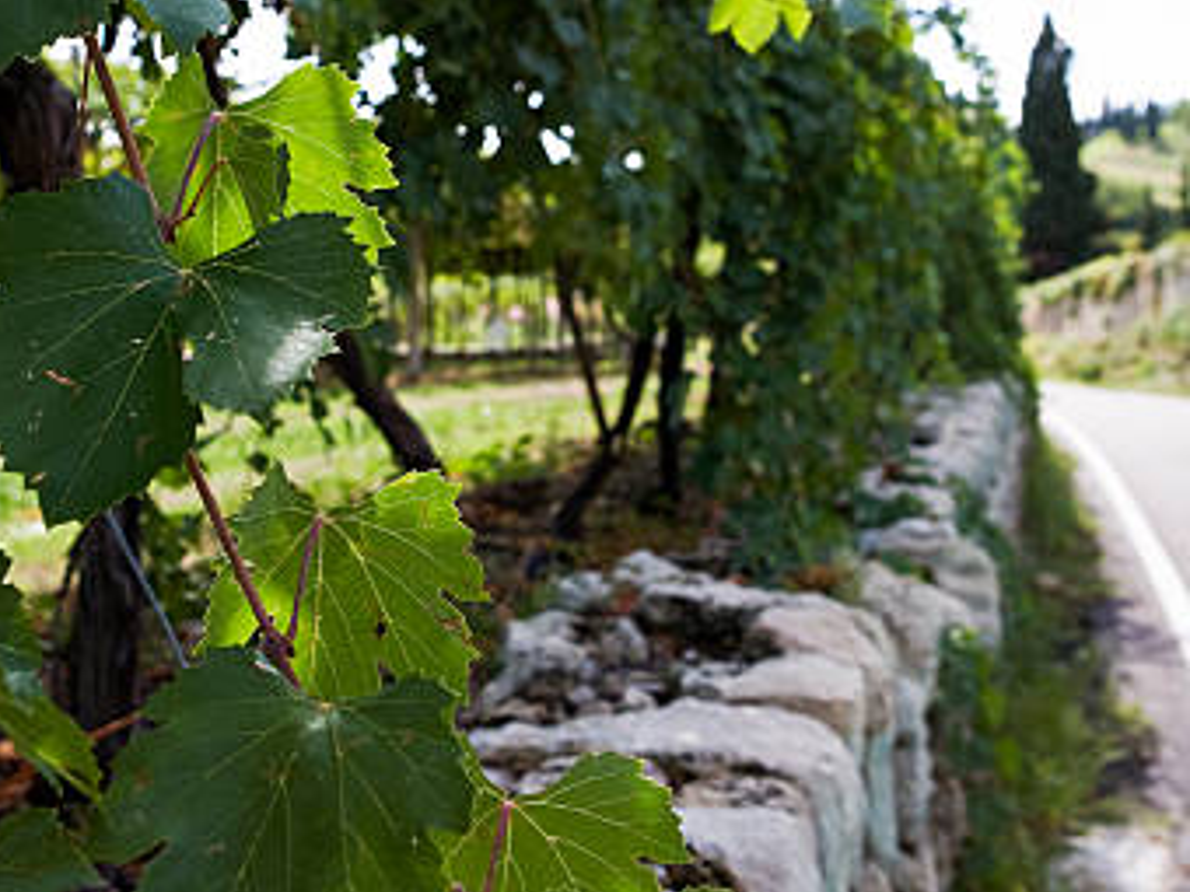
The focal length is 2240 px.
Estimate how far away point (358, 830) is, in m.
0.94
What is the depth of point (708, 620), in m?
2.82
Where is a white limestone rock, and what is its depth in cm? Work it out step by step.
Position in the image: (715, 764)
Edge pixels: (481, 729), (862, 806)
Span in pixels = sqrt((862 - 481)^2 + (806 - 729)^2) = 389 px
Physical span: about 37.8 cm
Depth = focal length * physical span / span in pixels = 2240 * 37.8 / 389 = 217.7 cm
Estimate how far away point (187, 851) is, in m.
0.94
